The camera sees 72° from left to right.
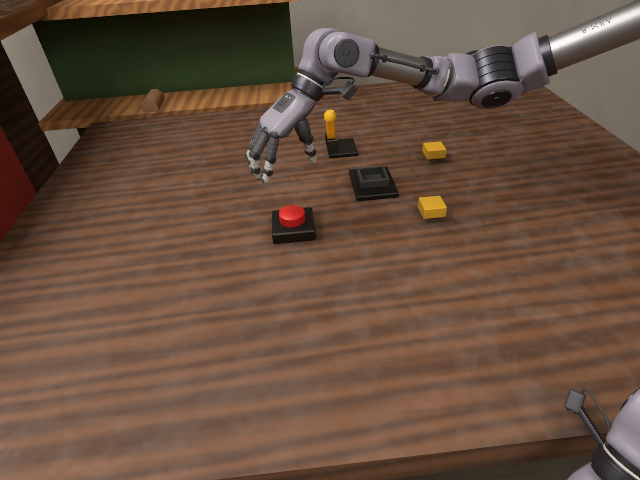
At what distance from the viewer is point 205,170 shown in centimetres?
117.2

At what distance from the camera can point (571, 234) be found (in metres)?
0.884

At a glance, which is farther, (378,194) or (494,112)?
(494,112)

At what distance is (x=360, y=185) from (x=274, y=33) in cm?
80.6

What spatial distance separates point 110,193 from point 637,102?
8.933 feet

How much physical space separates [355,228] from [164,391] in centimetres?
48.9

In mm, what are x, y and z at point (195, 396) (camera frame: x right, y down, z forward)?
(-182, 229, 641)

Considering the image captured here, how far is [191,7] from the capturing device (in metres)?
1.289

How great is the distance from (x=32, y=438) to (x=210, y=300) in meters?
0.319

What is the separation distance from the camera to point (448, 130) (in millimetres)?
1283

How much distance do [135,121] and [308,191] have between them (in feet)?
2.499

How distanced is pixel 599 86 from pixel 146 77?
2.274m

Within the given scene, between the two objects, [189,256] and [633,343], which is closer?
[633,343]

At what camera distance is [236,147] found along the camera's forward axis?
1269 millimetres

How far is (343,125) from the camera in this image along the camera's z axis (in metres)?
1.348

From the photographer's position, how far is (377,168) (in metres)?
1.072

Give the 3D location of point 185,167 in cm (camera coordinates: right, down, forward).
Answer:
(-36.6, -19.7, 119.1)

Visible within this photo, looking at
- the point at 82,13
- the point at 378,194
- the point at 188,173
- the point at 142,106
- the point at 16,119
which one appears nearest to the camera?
the point at 378,194

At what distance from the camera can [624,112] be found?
2.458 meters

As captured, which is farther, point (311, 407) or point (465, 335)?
point (465, 335)

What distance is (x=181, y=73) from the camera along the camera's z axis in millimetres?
1583

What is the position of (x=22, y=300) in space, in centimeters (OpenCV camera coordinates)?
(-55.6, 11.3, 81.8)

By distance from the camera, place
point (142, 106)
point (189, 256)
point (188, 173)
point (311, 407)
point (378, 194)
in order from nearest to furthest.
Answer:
point (311, 407) → point (189, 256) → point (378, 194) → point (188, 173) → point (142, 106)
